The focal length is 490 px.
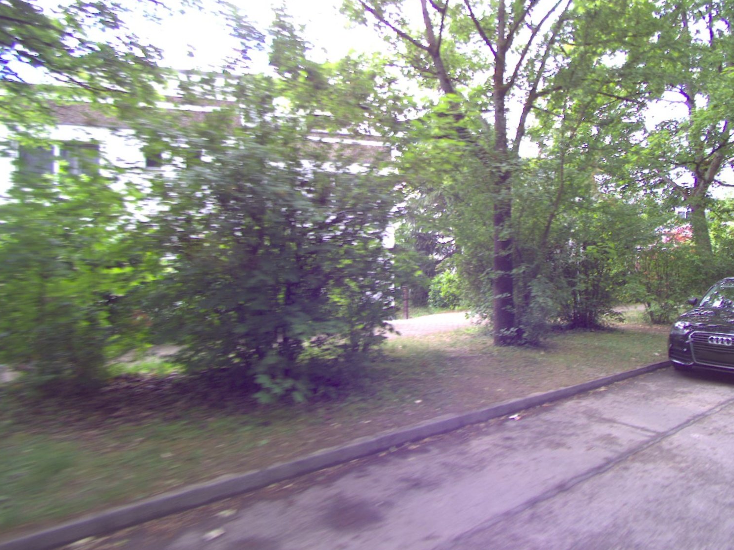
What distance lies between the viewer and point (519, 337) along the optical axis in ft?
26.2

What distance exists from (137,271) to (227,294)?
6.09 ft

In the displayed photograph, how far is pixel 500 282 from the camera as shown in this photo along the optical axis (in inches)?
315

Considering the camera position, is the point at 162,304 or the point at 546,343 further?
the point at 546,343

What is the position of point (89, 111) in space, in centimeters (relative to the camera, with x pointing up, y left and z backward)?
(136, 238, -432)

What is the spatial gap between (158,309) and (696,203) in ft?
47.8

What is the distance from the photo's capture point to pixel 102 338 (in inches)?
221

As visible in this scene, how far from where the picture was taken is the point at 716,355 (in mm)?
6358

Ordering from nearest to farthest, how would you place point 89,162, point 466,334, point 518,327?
1. point 89,162
2. point 518,327
3. point 466,334

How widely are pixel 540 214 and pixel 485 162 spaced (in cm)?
140

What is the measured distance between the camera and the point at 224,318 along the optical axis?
213 inches

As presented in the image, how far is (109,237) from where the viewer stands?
6.45 metres

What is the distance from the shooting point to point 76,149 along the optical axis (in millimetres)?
5551

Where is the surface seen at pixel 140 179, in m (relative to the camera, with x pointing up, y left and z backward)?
(0.82, 2.00, -4.42)

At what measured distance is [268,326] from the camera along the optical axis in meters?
4.79

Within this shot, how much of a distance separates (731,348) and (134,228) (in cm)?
736

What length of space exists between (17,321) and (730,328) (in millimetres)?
8693

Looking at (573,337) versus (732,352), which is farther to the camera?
(573,337)

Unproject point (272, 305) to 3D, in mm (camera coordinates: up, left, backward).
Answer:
(-313, 1020, -5356)

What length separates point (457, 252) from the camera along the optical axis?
35.4 ft

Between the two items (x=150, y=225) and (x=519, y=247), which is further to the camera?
(x=519, y=247)

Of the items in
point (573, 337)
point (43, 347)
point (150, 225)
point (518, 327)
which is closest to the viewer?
point (150, 225)

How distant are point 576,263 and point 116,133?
8931mm
